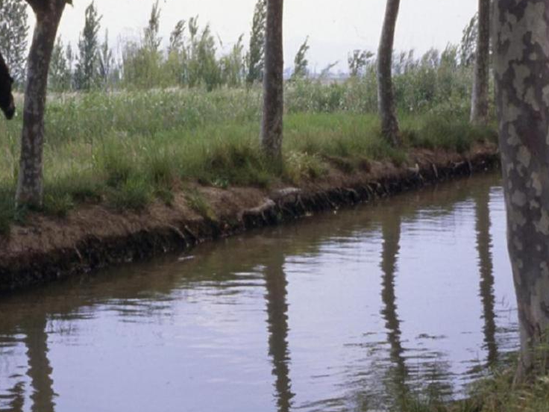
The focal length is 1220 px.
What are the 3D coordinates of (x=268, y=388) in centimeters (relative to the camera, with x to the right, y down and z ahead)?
(-4, 137, 921)

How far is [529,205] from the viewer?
7374 millimetres

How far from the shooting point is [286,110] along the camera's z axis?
3259 centimetres

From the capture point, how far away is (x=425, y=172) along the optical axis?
2450cm

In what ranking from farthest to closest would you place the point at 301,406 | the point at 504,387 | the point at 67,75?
1. the point at 67,75
2. the point at 301,406
3. the point at 504,387

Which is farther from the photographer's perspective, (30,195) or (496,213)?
(496,213)

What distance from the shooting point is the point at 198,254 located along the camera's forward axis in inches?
631

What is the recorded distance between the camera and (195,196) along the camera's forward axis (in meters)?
17.3

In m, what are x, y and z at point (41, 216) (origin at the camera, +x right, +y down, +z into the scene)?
(-2.83, 0.12, 14.83)

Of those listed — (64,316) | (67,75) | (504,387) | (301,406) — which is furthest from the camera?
(67,75)

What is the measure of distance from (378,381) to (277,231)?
29.6 ft

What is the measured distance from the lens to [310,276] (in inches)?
560

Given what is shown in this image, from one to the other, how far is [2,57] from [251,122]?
10002 mm

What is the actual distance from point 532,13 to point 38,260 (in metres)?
8.36

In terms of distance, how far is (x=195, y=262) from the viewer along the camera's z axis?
50.5ft

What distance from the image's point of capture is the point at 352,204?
69.6ft

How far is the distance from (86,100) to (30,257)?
12.8 m

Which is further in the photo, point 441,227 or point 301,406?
point 441,227

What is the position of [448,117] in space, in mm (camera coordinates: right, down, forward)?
(4428, -2248, 31063)

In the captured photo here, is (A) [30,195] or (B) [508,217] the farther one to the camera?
(A) [30,195]

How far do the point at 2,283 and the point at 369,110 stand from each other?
2007cm

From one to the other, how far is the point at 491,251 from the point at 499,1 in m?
8.61

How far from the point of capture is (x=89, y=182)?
16367mm
